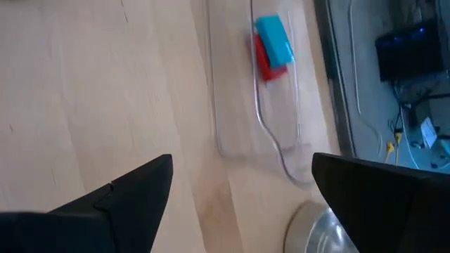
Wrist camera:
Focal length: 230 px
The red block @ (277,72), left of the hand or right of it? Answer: Right, as far as I can tell.
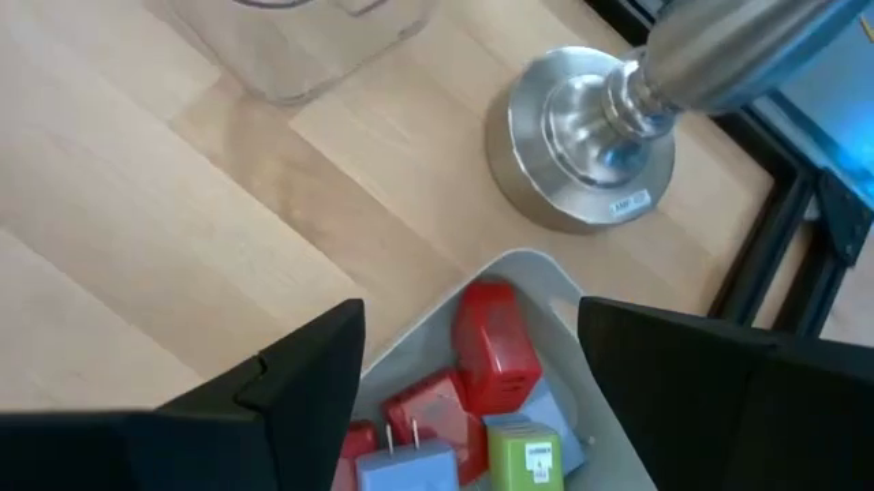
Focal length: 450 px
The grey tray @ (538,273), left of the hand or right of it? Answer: Right, as far as I can tell.
